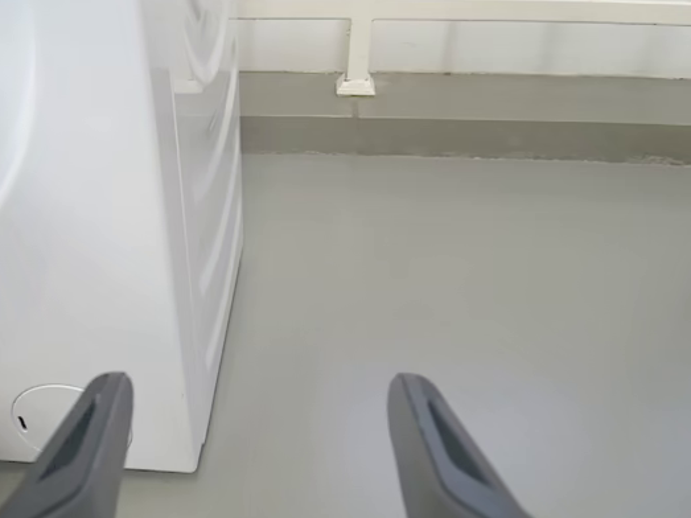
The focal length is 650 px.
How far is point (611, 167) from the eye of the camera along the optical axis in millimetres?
1167

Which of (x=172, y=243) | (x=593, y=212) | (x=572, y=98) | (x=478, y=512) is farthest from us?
(x=572, y=98)

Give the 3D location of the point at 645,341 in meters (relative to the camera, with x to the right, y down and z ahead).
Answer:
(0.328, 0.093, 0.786)

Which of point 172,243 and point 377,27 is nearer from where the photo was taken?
point 172,243

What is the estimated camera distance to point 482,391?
70.1 cm

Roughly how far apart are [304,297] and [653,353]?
0.387 m

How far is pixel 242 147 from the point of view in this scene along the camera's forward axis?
116.1 centimetres

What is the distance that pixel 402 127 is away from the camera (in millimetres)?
1151

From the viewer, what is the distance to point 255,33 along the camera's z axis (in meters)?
1.203

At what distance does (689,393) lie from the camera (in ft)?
2.357

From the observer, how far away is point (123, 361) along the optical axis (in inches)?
18.68

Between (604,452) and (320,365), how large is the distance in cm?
28.1

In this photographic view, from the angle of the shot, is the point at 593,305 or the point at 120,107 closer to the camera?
the point at 120,107

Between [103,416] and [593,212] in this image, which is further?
[593,212]

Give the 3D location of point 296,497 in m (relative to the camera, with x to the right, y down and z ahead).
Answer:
(-0.043, 0.209, 0.570)

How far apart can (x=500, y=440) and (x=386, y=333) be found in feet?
0.599

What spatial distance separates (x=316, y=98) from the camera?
1.192 meters

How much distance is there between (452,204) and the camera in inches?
40.83

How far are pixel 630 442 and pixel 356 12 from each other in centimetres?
79.6

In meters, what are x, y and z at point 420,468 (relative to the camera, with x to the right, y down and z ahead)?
(0.010, 0.028, 0.091)

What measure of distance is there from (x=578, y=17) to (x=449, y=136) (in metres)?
0.274

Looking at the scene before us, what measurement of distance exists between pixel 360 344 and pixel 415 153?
0.518 meters

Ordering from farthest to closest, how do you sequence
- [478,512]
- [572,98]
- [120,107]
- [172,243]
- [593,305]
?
[572,98] → [593,305] → [172,243] → [120,107] → [478,512]
